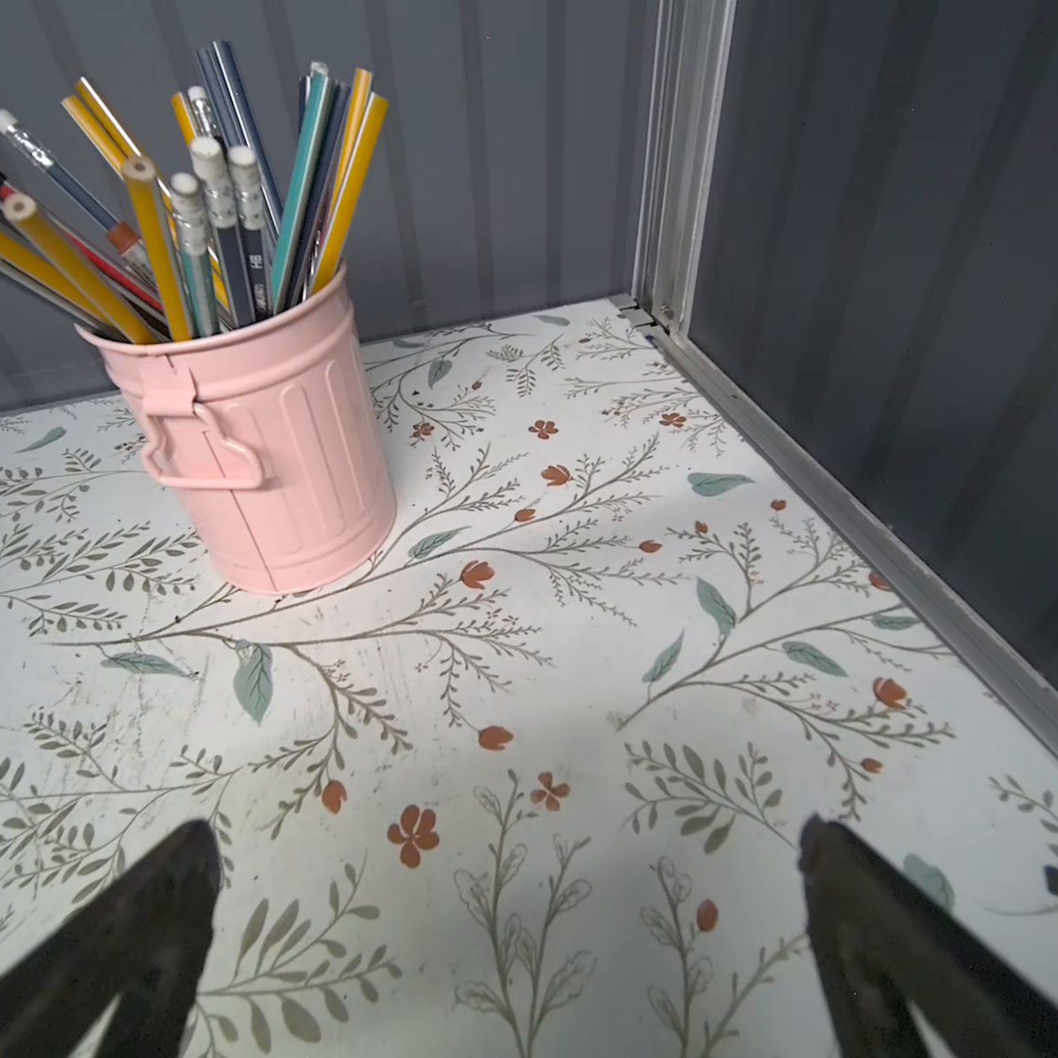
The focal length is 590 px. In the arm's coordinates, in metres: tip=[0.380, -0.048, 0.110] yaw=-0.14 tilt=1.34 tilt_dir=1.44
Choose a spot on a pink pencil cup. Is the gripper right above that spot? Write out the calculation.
Pink pencil cup: pixel (247, 402)
Going straight down, the gripper lands at: (519, 1020)
Gap right in the image ~ -0.090 m
Gap up in the image ~ 0.141 m
Image right, in the arm's axes = (cos(yaw), sin(yaw)) = (cos(-0.14), sin(-0.14)) = (0.990, -0.140)
Image up, in the arm's axes = (-sin(yaw), cos(yaw)) = (0.140, 0.990)
Move = gap right * image right + gap up * image up = -0.090 * (0.990, -0.140) + 0.141 * (0.140, 0.990) = (-0.069, 0.152) m
Goal = tip + move = (0.380, -0.048) + (-0.069, 0.152) = (0.311, 0.104) m
Distance to move = sqrt((-0.069)**2 + 0.152**2) = 0.167 m
Lined up (within 0.02 m)? 0.167 >= 0.02, so no
